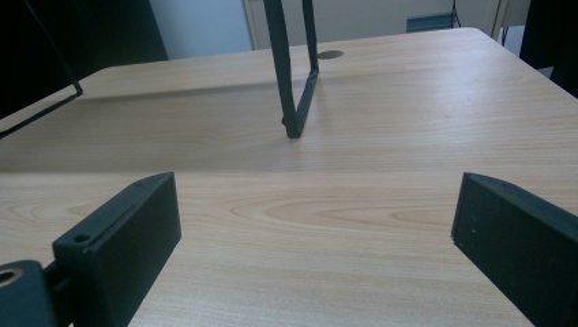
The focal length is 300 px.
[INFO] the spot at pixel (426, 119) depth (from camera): 12 in.
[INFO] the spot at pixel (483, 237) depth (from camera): 3 in.
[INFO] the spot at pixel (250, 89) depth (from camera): 19 in.
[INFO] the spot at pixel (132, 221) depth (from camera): 3 in.
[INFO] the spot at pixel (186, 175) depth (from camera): 11 in.
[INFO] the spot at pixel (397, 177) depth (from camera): 9 in.
